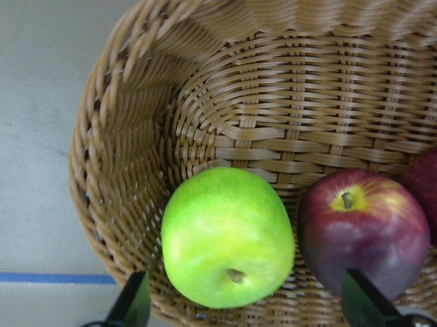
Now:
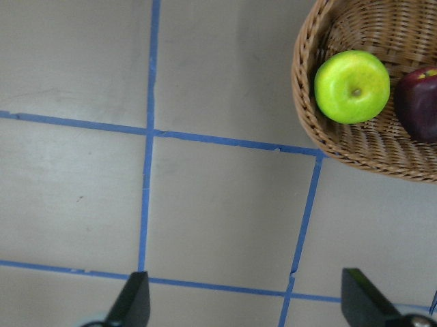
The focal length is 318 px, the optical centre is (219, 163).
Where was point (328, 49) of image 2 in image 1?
[177, 137]
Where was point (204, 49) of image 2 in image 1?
out of view
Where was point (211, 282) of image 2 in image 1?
out of view
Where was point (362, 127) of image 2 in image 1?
hidden
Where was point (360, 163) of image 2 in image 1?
out of view
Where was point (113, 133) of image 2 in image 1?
out of view
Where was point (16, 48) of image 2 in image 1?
out of view
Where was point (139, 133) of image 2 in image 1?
out of view
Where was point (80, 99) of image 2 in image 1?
out of view
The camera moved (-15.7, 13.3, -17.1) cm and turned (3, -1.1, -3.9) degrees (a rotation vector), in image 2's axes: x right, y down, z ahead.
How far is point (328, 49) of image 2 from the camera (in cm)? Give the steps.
Match in image 1: (177, 137)
Lens distortion: small
With the camera's turn undone = (177, 137) rotated by (-3, 1.1, 3.9) degrees = (185, 151)
Shift in x = 185 − 328 = -143 px
Pixels from centre = 185 − 219 = -34 px
Depth = (focal length × move right − pixels from centre × move ahead) / shift = (318 × (-15.7) − (-34) × (-17.1)) / (-143) = (-4992.6 − 581.4) / (-143) = -5574 / (-143) = 39.0 cm
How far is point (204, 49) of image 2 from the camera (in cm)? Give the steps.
Match in image 1: out of view, so can't triangulate
Depth by eye ≈ 39.8 cm
